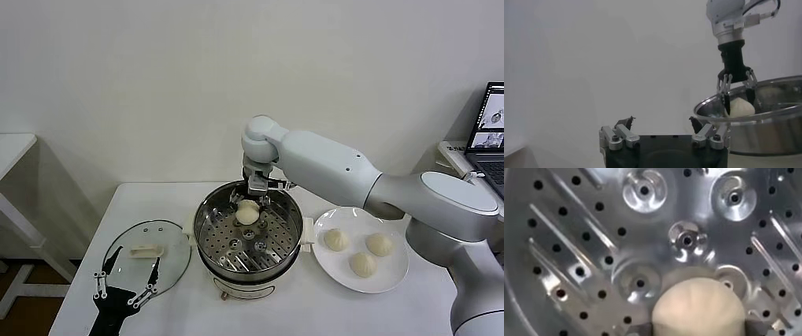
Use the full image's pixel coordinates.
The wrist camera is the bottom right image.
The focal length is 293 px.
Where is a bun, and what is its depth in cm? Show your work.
Position in the image: (699, 314)
Edges: (652, 316), (745, 316)
Size in the image = 745 − 652 = 93 px
Real size ≈ 7.4 cm
Depth = focal length × real size ÷ size in the image = 293 × 7.4 ÷ 93 = 23.3 cm
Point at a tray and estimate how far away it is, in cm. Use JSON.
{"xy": [672, 204], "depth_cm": 22.9}
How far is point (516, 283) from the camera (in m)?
0.212
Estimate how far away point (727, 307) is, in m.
0.230
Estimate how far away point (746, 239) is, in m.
0.243
